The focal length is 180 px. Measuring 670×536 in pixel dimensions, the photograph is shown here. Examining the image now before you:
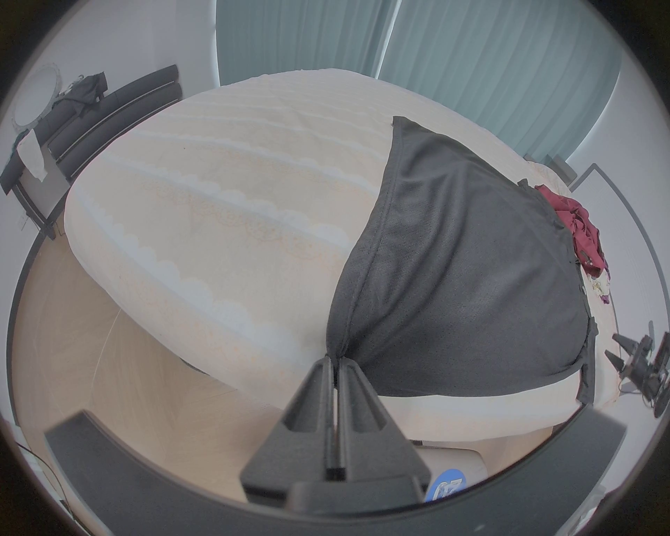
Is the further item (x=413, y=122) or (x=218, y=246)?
(x=413, y=122)

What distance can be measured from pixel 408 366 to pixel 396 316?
0.107ft

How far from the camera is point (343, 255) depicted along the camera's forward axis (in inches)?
4.85

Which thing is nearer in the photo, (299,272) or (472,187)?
(299,272)

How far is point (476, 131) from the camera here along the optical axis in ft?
1.913

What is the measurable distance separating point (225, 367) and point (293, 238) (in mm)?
93

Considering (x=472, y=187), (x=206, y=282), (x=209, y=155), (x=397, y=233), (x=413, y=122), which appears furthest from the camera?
(x=413, y=122)

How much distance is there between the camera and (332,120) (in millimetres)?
245

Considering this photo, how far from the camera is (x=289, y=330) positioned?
0.316ft

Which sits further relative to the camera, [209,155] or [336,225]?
[209,155]

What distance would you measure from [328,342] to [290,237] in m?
0.073

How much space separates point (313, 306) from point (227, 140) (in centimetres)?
22.9

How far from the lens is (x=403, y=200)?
0.514 feet

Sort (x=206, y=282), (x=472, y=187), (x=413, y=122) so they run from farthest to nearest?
(x=413, y=122), (x=472, y=187), (x=206, y=282)

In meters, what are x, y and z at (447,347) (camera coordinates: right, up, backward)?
(0.077, -0.054, -0.105)

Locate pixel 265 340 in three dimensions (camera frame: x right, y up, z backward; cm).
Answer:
(-3.8, -4.0, -9.2)

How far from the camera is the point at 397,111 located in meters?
0.367

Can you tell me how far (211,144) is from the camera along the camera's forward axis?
16.9 centimetres

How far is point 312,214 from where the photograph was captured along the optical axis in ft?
0.447

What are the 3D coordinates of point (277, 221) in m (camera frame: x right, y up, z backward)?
(-0.042, 0.034, -0.127)

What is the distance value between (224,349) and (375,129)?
1.145 ft

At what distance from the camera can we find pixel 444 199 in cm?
16.8

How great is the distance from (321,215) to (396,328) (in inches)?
3.83
